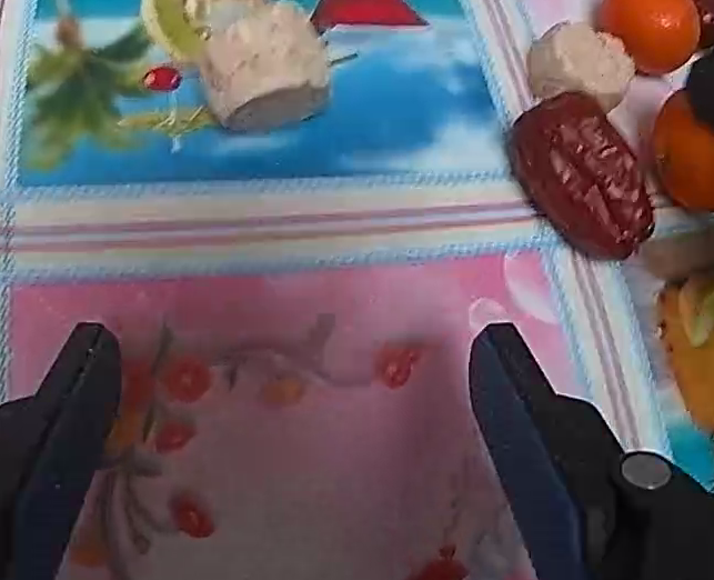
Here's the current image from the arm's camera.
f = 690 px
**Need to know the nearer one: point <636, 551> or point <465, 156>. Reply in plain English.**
Of point <465, 156> and point <636, 551>, the one nearer the lens is point <636, 551>.

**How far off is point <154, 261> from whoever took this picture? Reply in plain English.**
The scene depth at point <154, 261> is 5.5 inches.

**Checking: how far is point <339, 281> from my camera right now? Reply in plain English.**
Measured from the camera, point <339, 281> is 5.9 inches away.

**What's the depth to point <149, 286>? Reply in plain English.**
Along the camera's viewing axis, point <149, 286> is 5.5 inches out.

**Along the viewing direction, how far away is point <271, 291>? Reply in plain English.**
Point <271, 291> appears at a camera distance of 5.7 inches.

